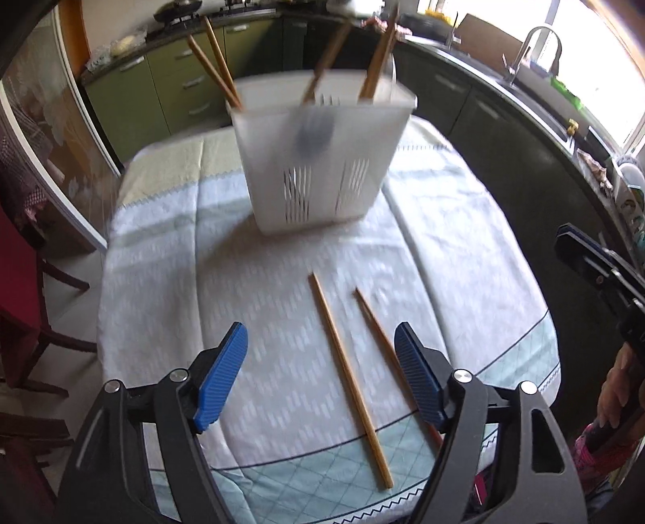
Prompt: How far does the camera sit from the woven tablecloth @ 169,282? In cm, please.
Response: Estimated at 23.6 cm.

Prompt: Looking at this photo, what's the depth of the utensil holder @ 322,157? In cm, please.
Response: The camera is 18.3 cm from the utensil holder @ 322,157.

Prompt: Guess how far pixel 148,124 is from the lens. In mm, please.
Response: Approximately 1093 mm.

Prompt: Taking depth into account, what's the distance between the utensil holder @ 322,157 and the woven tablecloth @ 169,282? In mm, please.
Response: Looks like 203 mm.

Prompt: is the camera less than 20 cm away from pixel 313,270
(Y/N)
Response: N

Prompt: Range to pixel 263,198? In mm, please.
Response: I'd say 208 mm.

